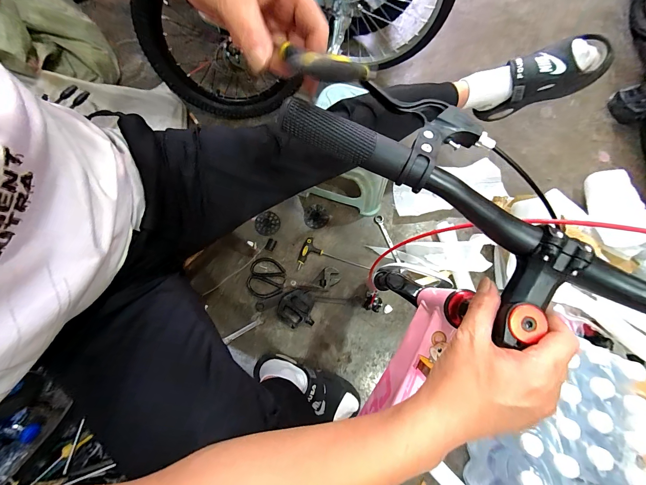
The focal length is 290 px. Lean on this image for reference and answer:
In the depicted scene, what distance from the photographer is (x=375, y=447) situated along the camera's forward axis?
220 mm

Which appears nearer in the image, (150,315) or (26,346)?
(26,346)

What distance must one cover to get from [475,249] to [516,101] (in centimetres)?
36.4

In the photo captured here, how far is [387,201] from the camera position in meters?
0.903

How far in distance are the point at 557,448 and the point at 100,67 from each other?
1519 millimetres

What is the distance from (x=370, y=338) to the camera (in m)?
0.789

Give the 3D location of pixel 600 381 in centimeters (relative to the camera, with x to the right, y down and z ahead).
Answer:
(54.0, 27.0, 56.4)

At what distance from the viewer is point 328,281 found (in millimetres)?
821

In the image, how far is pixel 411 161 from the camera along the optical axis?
0.796 feet

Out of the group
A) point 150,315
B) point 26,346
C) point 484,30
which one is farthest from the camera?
point 484,30

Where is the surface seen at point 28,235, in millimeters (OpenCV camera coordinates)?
(-255, -6, 251)

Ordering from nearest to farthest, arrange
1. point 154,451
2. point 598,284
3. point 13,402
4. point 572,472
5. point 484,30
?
point 598,284, point 154,451, point 572,472, point 13,402, point 484,30

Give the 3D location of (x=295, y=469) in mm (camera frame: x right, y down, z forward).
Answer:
(-21, 173, 220)

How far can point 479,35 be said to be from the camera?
43.98 inches

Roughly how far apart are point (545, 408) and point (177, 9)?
3.259ft

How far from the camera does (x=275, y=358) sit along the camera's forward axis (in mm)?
744

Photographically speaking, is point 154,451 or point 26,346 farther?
point 154,451

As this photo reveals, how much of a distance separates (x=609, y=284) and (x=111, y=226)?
1.598 feet

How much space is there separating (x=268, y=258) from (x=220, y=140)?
1.311 ft

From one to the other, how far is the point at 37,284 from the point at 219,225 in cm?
30.7

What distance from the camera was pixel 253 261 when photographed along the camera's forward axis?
2.764ft

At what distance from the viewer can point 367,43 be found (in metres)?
1.055

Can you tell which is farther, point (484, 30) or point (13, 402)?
point (484, 30)
